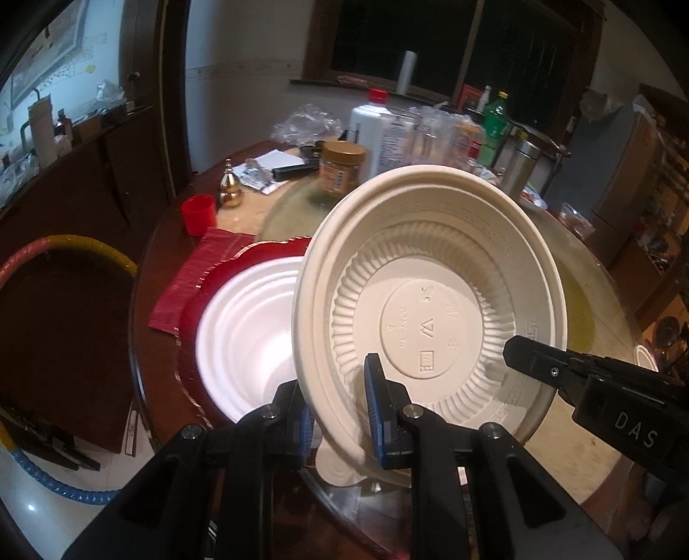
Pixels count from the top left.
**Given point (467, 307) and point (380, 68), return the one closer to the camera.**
point (467, 307)

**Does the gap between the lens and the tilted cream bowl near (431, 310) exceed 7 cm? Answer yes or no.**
yes

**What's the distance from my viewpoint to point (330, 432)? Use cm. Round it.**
8

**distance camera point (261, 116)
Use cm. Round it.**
131

